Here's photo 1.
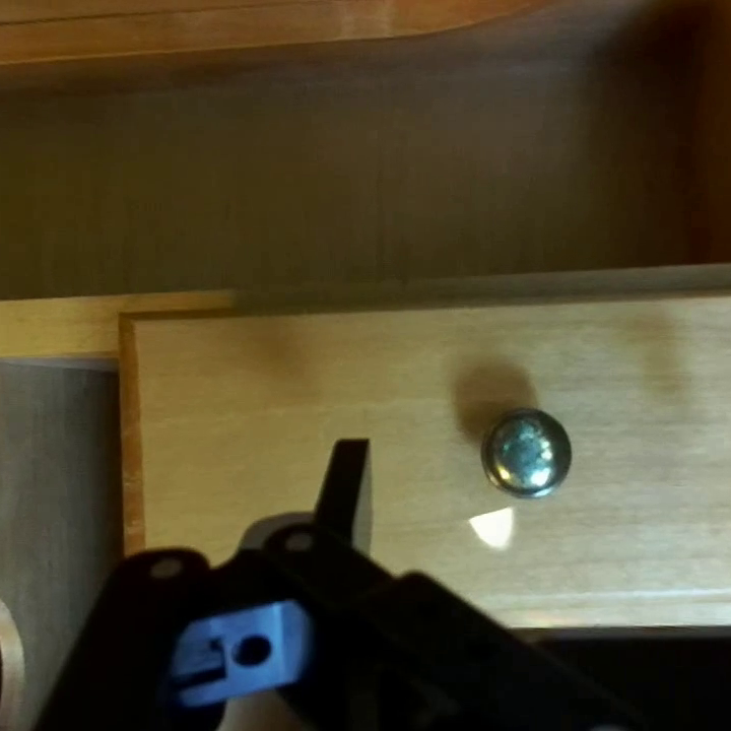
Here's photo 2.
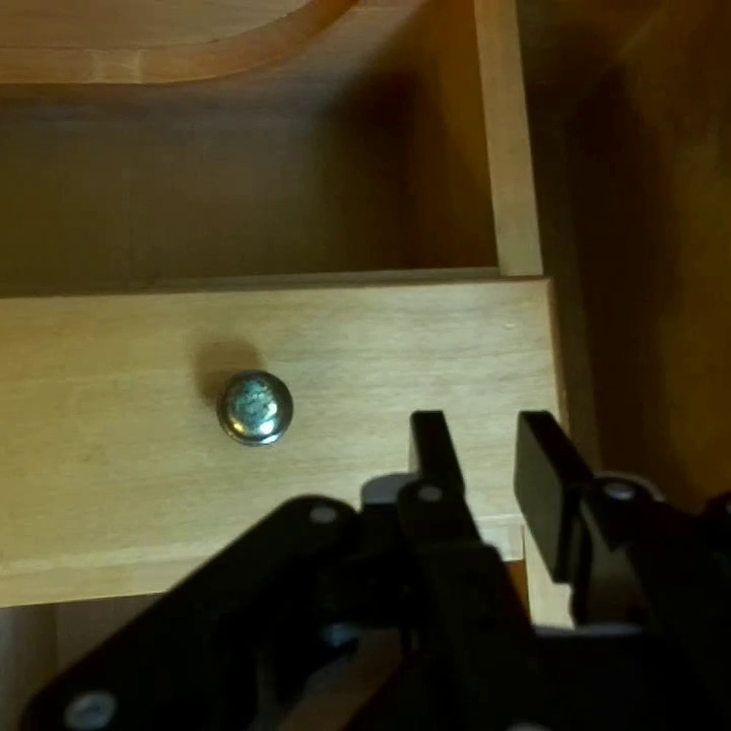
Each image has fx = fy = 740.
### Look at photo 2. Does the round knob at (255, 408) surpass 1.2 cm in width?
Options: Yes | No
Yes

